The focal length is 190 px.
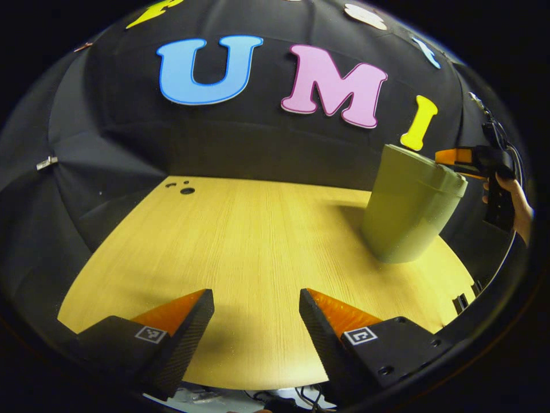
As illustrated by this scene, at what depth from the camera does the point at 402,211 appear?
33.4 centimetres

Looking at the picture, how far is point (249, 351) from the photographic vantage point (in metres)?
0.19

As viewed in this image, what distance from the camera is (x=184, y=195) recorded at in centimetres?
57.6

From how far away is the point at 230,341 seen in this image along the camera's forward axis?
0.658 feet

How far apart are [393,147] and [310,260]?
367mm

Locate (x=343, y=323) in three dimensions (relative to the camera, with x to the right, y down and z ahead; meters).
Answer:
(0.045, 0.079, 0.086)

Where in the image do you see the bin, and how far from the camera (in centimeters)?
(411, 206), 30.9 centimeters

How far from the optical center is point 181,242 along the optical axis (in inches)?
15.03

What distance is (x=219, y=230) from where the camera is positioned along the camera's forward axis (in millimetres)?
445

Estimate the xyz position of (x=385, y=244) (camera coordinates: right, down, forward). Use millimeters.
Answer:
(277, 102, 387)

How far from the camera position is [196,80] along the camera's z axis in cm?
39.7

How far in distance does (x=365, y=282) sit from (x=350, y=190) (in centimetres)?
55.9

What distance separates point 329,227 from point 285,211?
148 millimetres

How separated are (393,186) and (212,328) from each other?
19.10 inches

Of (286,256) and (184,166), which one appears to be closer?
(286,256)

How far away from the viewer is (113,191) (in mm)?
525

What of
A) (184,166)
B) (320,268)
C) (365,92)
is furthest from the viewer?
(184,166)
